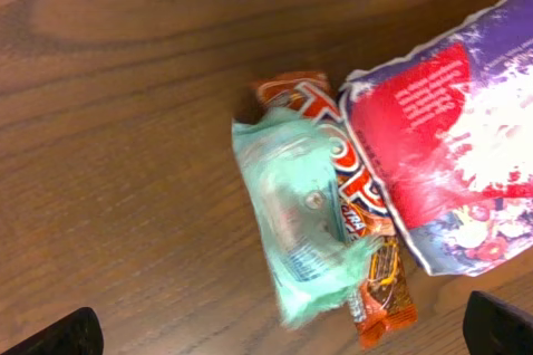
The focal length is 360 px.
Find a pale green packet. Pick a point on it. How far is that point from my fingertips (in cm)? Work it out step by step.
Where the fingertips would meet: pixel (271, 332), depth: about 9.5 cm
Pale green packet: pixel (281, 146), depth: about 18.7 cm
Forward = object depth - fingertip depth = 18.7 - 9.5 = 9.2 cm
Right of the fingertips: about 0.5 cm
Down from the fingertips: about -6.2 cm
Straight-line distance = sqrt(forward^2 + right^2 + down^2) = sqrt(9.2^2 + 0.5^2 + (-6.2)^2) = 11.1 cm
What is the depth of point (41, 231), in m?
0.221
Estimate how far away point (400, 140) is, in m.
0.184
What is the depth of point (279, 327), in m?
0.234
